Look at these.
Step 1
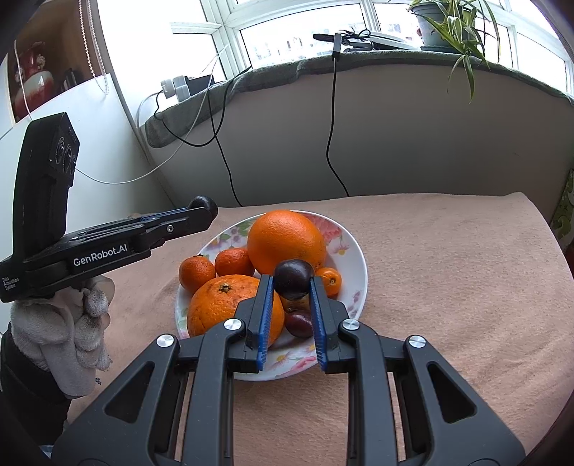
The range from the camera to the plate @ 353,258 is 18 centimetres.
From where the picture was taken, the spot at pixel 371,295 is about 18 centimetres away.
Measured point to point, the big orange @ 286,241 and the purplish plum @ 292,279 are 6 centimetres apart.
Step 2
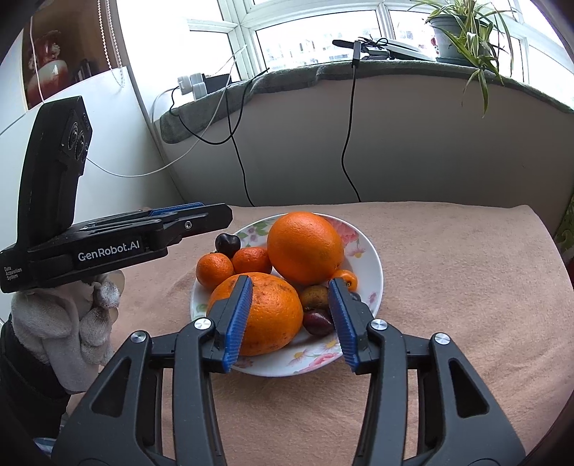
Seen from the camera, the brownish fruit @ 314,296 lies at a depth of 17 centimetres.
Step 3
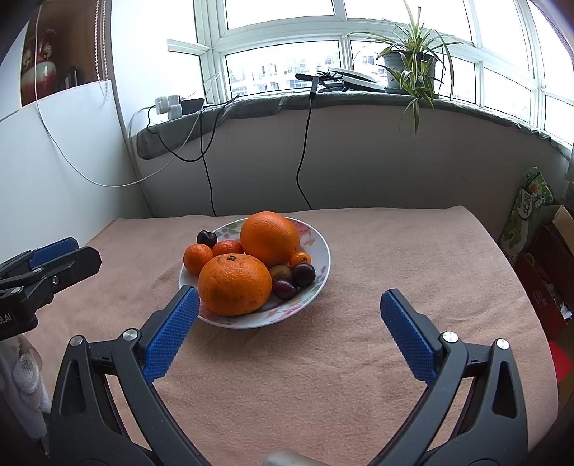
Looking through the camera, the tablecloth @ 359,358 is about 16 centimetres away.
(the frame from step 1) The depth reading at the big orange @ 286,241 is 17 centimetres.
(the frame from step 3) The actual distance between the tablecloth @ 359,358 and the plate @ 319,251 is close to 13 centimetres.
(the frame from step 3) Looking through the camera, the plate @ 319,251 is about 25 centimetres away.
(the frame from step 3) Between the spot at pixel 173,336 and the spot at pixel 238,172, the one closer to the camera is the spot at pixel 173,336.
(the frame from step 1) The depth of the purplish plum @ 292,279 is 12 centimetres.
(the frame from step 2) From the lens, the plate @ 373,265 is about 18 centimetres away.
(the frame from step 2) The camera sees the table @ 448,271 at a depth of 18 centimetres.
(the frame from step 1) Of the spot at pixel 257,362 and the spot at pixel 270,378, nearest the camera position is the spot at pixel 257,362.
